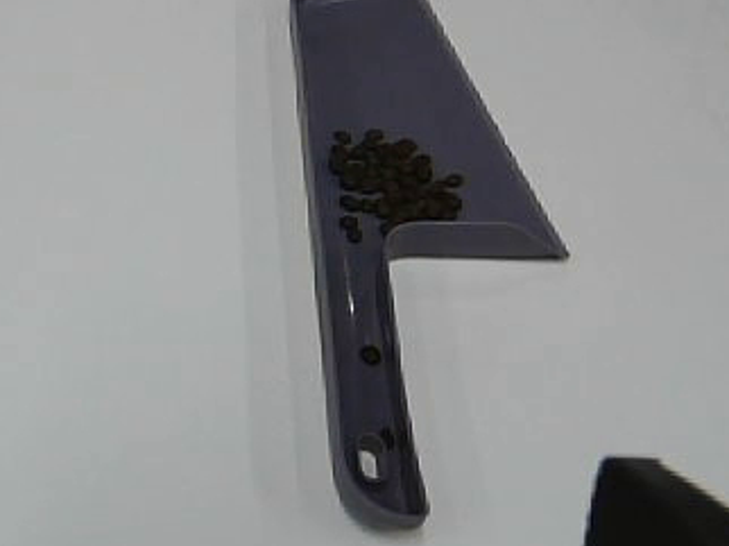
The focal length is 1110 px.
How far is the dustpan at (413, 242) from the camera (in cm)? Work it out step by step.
Actual size: about 11.2 cm
Edge pixels: (313, 252), (552, 230)
Size in the image = sqrt((552 - 313)^2 + (252 - 230)^2) = 240 px
Depth = focal length * actual size / size in the image = 1110 * 11.2 / 240 = 51.8 cm
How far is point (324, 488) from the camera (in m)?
0.412
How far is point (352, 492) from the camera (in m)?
0.398
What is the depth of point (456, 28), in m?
0.603
